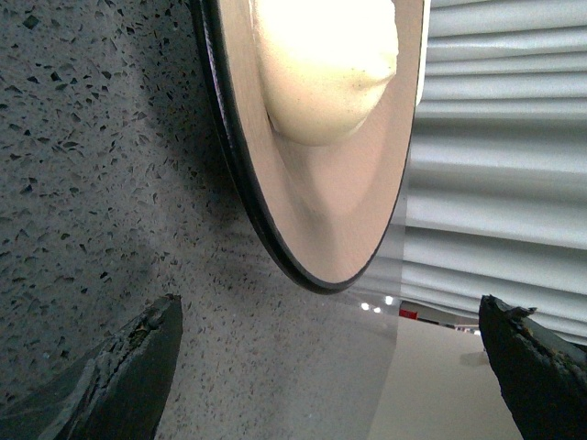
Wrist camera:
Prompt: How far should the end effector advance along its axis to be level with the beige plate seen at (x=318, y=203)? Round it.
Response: 7 centimetres

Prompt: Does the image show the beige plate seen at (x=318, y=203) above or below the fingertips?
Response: above

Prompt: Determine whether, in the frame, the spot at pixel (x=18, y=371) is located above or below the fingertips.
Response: below

